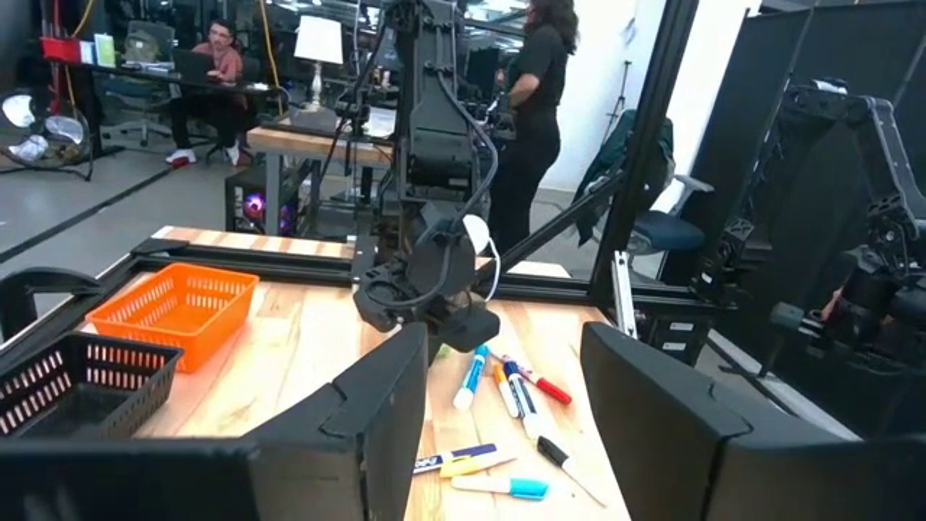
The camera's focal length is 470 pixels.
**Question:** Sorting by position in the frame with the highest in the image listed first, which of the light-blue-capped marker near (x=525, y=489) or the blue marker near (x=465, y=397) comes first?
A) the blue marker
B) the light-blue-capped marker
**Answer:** A)

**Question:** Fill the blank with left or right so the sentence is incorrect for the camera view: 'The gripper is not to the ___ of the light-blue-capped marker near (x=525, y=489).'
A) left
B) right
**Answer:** A)

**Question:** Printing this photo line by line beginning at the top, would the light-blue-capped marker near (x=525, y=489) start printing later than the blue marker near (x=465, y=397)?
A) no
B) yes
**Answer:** B)

